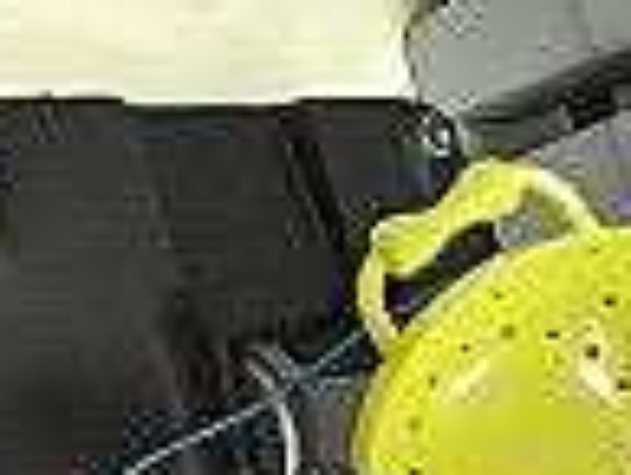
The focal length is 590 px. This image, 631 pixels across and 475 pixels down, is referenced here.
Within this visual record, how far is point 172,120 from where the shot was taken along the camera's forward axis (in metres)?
0.577

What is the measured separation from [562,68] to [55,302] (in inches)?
31.08

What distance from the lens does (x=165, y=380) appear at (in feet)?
1.430

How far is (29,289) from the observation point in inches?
16.26

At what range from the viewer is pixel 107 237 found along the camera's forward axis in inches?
17.77

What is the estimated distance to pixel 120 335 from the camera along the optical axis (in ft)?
1.416

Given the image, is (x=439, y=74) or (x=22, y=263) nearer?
(x=22, y=263)

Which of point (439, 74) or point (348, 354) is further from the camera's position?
point (439, 74)

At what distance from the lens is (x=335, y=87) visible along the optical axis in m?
1.036

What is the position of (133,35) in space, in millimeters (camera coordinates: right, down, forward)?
(-268, -297, 844)

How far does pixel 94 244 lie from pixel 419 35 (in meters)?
0.804

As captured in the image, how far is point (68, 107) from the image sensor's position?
47.0cm

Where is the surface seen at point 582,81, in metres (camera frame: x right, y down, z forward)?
(0.404, -0.240, 0.955)

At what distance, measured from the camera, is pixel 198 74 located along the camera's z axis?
89.2cm

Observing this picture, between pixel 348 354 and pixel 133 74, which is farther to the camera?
pixel 133 74

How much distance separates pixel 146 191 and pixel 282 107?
8.88 inches

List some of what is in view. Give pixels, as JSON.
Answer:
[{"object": "perforated yellow bowl", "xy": [588, 374]}]

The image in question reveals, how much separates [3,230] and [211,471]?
9.24 inches
